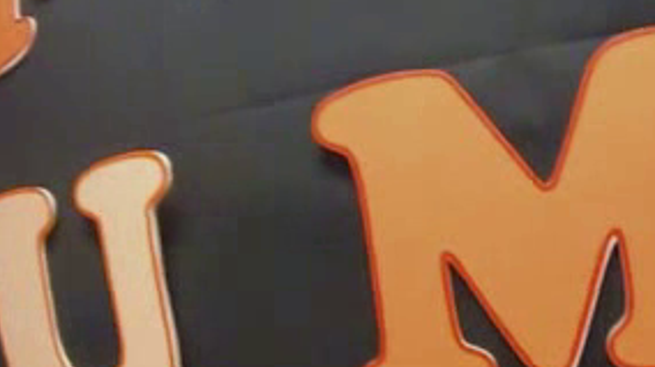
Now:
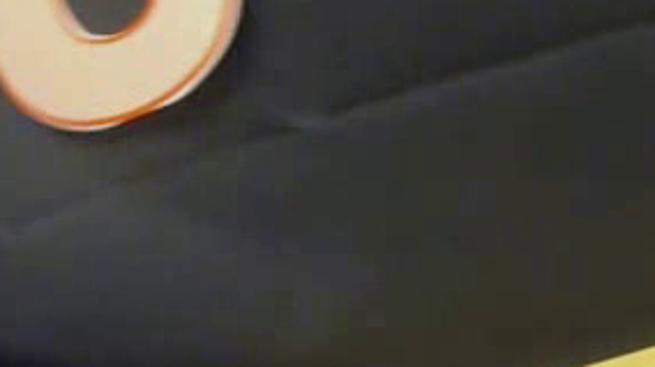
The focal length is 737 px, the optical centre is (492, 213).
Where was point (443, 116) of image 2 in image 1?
out of view
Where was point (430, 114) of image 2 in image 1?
out of view
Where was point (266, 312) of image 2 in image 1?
out of view
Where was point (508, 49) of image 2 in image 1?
out of view
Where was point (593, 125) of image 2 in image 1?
out of view
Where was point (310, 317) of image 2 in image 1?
out of view
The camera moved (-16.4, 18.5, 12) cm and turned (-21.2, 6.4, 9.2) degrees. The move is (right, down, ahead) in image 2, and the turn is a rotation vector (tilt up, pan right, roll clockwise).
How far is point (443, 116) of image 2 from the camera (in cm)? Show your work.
Same point in image 1: out of view, so can't triangulate
Estimated depth ≈ 57.8 cm
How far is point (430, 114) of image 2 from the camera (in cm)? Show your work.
Same point in image 1: out of view, so can't triangulate
Estimated depth ≈ 57.7 cm
